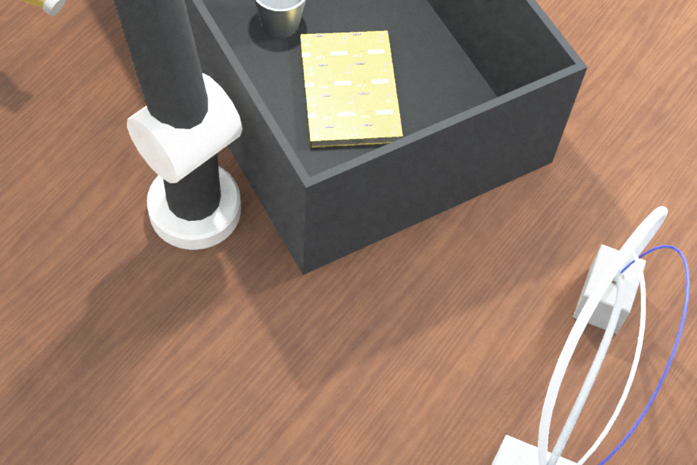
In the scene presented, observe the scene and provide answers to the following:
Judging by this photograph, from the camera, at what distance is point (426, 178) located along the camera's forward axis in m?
1.482

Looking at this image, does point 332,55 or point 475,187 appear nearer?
point 475,187

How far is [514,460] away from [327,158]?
52.7 cm

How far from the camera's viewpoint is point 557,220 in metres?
1.596

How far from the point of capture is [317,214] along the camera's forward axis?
1413 millimetres

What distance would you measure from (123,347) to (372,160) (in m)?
0.404

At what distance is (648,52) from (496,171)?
36.6cm

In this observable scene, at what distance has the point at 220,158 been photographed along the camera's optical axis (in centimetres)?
161.9

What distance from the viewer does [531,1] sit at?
150.3cm

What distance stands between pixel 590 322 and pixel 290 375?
0.400 m

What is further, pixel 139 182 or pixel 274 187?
pixel 139 182

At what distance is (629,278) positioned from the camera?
147.8 centimetres

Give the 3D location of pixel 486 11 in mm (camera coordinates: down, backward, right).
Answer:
(-309, -1616, 194)

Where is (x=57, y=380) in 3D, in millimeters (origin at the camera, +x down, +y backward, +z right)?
(185, -1443, -364)

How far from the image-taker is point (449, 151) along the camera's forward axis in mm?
1453

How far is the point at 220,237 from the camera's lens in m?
1.538

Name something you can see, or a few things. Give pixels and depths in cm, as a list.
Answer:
- book [350, 89]: 166.5 cm

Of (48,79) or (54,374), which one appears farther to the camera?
(48,79)
